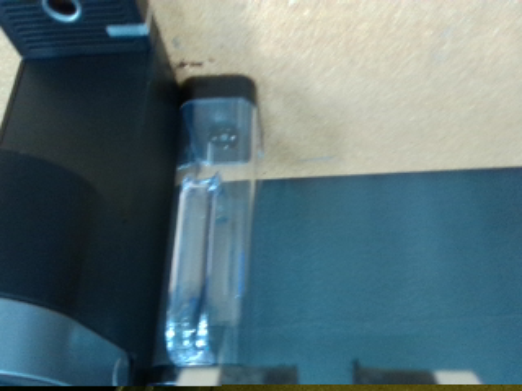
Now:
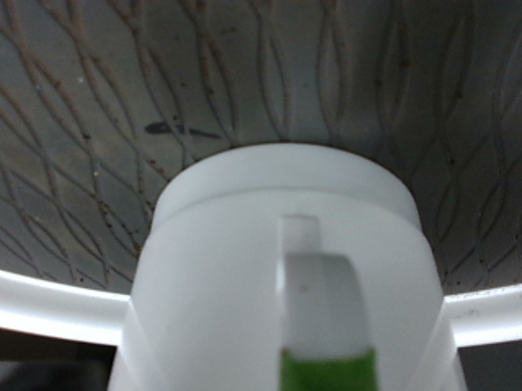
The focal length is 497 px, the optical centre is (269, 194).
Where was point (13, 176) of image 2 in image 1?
out of view
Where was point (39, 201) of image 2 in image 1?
out of view
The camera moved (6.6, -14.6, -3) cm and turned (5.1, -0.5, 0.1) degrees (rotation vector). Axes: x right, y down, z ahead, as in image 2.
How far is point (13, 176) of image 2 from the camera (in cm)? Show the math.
Same point in image 1: out of view, so can't triangulate
Depth ≈ 10.8 cm
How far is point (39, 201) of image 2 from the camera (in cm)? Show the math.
Same point in image 1: out of view, so can't triangulate
Depth ≈ 11.5 cm
